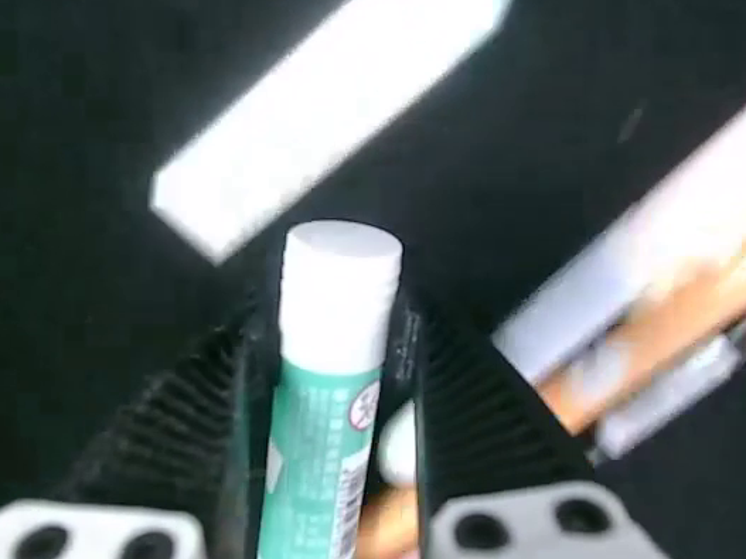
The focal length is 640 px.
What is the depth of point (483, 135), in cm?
11.5
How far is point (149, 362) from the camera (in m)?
0.135
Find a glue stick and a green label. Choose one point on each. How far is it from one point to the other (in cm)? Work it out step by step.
Glue stick: pixel (343, 265), depth ≈ 11.0 cm
Green label: pixel (320, 435), depth ≈ 12.2 cm
Offset in the image plane ≈ 3.3 cm
Depth offset = 12.2 - 11.0 = 1.2 cm
Total distance = sqrt(offset in the image plane^2 + depth offset^2) = sqrt(3.3^2 + 1.2^2) = 3.5 cm
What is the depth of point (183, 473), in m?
0.085
